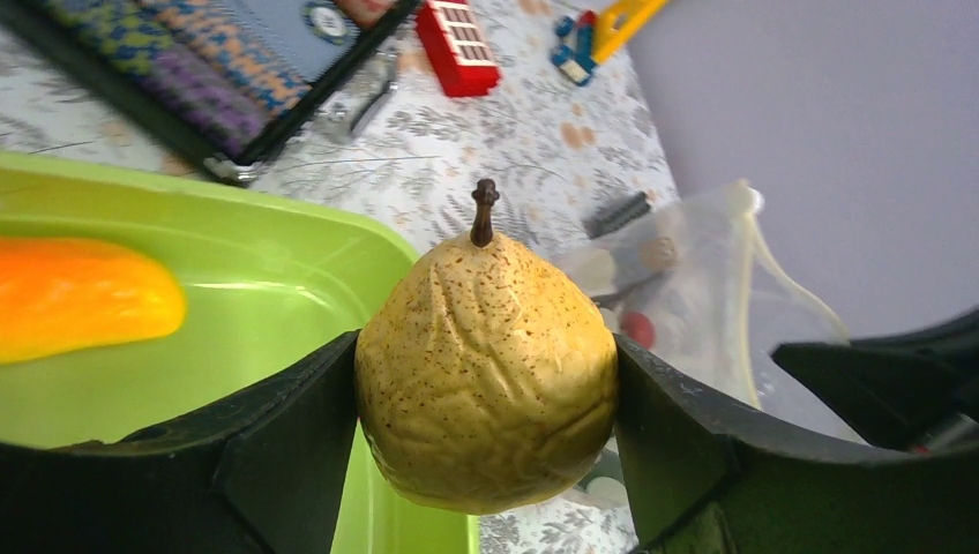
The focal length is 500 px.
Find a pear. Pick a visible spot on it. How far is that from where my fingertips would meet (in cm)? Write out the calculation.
Where the fingertips would meet: at (484, 345), depth ≈ 14.9 cm
Pear: at (487, 369), depth ≈ 10.4 cm
Forward = object depth − fingertip depth = 10.4 − 14.9 = -4.5 cm
Right of the fingertips ≈ 0.1 cm
Down from the fingertips ≈ 0.0 cm
Total distance = √(forward² + right² + down²) = √((-4.5)² + 0.1² + 0.0²) = 4.5 cm
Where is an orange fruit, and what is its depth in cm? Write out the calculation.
Position in the image: (90, 294)
Edges: (93, 239), (93, 346)
Apparent span = 346 − 239 = 107 px
Physical span ≈ 5.3 cm
Distance = focal length × physical span / apparent span = 500 × 5.3 / 107 = 24.8 cm
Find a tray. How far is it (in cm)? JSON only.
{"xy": [286, 266], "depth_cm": 32.8}
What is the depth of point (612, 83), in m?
0.77
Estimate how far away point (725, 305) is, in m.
0.27
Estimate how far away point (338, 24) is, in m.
0.41
